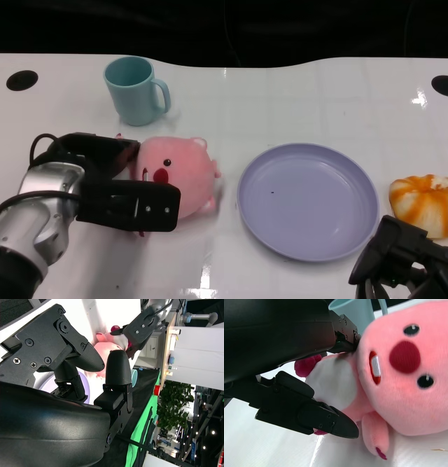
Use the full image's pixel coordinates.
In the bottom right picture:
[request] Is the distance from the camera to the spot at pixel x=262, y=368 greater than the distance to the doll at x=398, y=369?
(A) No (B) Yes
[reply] A
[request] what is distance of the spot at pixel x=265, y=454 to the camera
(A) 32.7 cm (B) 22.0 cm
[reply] B
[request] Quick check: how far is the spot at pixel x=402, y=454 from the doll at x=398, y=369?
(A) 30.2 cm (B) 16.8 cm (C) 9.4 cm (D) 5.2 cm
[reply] C
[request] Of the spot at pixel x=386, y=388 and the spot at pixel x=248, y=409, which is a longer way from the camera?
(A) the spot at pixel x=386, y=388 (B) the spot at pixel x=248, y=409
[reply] B
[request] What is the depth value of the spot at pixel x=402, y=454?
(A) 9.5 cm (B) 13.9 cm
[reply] B
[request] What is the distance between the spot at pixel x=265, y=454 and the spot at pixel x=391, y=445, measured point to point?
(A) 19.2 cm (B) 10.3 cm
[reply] A
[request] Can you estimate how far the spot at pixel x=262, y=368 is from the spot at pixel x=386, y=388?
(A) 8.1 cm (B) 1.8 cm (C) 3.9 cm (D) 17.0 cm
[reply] A
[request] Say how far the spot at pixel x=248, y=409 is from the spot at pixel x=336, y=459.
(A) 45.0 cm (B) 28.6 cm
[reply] B
